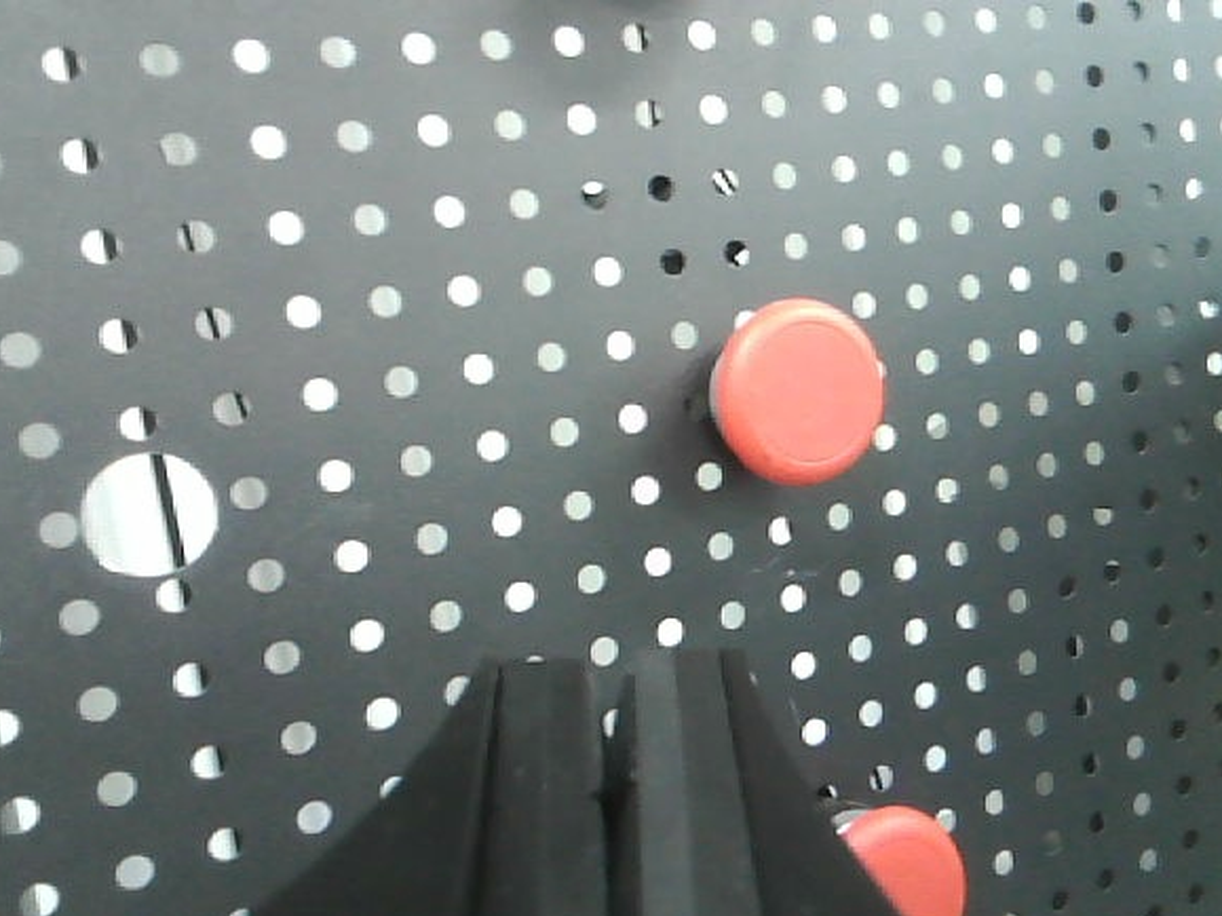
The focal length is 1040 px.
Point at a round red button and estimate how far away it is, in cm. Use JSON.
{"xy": [798, 389], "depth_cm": 21.7}
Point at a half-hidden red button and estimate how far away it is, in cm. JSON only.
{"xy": [900, 874], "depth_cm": 22.8}
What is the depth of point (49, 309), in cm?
18.5
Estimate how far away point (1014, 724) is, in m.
0.268
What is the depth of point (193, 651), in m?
0.193
